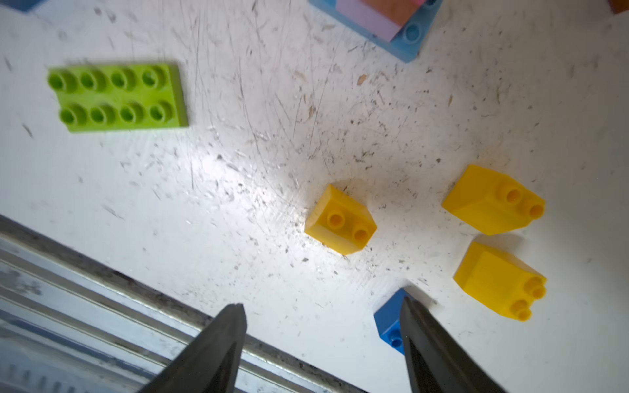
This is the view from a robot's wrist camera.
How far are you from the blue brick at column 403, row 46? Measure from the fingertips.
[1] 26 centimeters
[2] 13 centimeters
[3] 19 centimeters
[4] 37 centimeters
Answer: [2] 13 centimeters
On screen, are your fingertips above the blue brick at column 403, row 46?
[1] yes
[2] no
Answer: [2] no
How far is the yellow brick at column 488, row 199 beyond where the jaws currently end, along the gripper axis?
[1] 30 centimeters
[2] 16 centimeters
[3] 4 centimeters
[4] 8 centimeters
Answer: [3] 4 centimeters
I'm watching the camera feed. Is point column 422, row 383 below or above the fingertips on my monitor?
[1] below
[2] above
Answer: [1] below
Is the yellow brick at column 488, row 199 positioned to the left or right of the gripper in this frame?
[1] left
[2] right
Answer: [2] right
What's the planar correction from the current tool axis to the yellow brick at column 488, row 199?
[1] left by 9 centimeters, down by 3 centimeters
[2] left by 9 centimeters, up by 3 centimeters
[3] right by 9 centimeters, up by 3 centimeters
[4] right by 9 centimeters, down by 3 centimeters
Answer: [3] right by 9 centimeters, up by 3 centimeters
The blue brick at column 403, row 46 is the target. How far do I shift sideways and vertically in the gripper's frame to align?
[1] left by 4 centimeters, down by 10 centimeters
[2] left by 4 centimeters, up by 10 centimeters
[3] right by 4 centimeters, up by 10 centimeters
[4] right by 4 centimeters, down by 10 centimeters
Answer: [3] right by 4 centimeters, up by 10 centimeters
